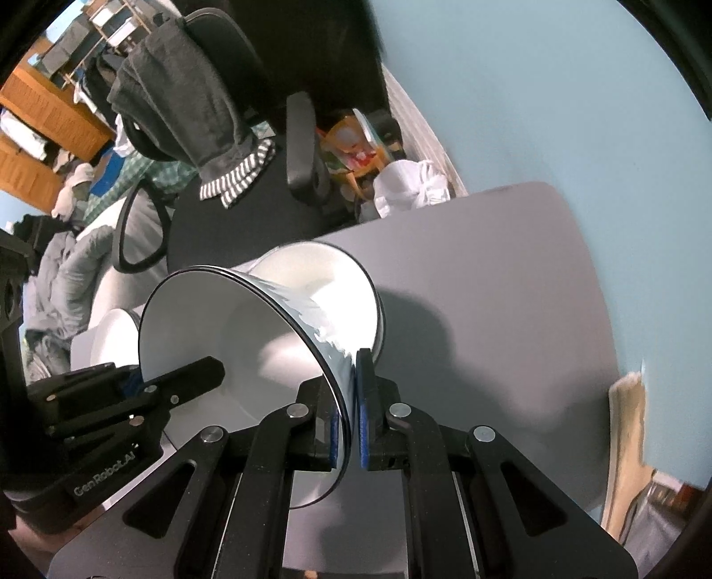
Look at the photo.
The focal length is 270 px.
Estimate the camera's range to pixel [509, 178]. It's 33 centimetres away.
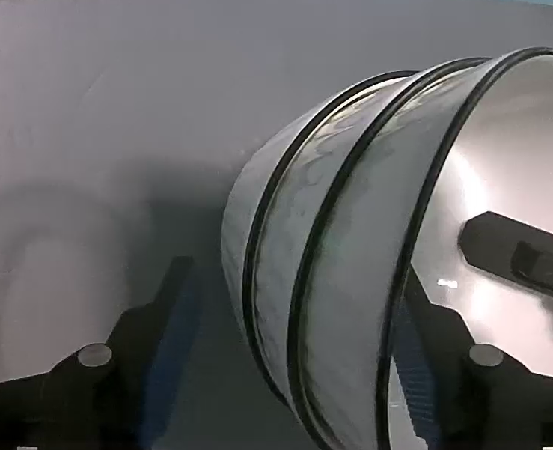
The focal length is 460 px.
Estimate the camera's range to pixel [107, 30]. It's 13 centimetres away.
